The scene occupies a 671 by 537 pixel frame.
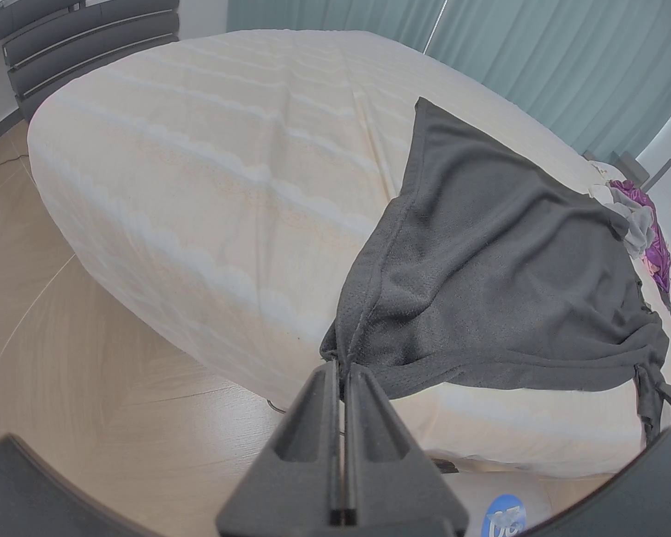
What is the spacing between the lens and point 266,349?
155mm

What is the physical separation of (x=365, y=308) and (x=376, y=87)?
38.0 centimetres

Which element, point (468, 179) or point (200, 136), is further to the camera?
point (468, 179)

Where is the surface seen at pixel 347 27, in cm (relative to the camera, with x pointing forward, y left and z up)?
(113.5, -6.4, 161.0)

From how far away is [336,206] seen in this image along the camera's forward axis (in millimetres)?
168

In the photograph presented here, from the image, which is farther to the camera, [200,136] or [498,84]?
[498,84]

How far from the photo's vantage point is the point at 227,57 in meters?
0.286

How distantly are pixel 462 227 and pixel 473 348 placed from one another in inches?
3.77

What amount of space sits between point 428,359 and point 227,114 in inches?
10.27

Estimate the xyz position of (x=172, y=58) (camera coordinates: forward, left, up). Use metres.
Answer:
(0.248, 0.263, 0.323)

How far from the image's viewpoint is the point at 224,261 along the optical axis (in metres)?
0.136

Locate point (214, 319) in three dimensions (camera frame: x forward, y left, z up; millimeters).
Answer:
(159, 85, -37)

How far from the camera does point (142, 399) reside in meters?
0.380

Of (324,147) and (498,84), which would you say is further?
(498,84)

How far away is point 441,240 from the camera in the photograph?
0.543 ft

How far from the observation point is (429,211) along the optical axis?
177 mm

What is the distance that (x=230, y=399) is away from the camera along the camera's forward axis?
1.432 feet

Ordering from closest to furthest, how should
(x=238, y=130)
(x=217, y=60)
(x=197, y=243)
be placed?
(x=197, y=243), (x=238, y=130), (x=217, y=60)

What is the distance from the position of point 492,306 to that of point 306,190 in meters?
0.155

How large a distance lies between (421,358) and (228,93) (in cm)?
31.4

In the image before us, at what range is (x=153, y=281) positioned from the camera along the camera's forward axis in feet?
0.545

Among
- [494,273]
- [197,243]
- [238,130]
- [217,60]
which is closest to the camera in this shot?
[197,243]

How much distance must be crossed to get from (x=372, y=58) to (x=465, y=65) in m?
1.169
